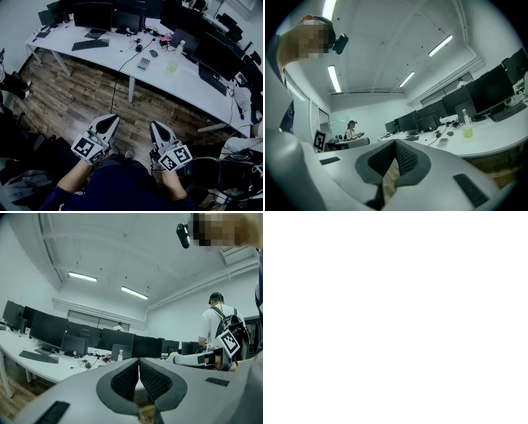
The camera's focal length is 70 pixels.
Input: How far away does point [160, 298] sit from the point where this was shot? [m] Digits only.
Output: 3.68
Input: Find the depth of point [152, 301]. [m] Digits only.
Output: 4.10
Input: Which of point [101, 289] or point [113, 257] is the shorter distance from the camera?
Output: point [113, 257]
Input: How far into the scene is point [150, 317], counting from the camera? [m] Digits only.
Output: 4.18
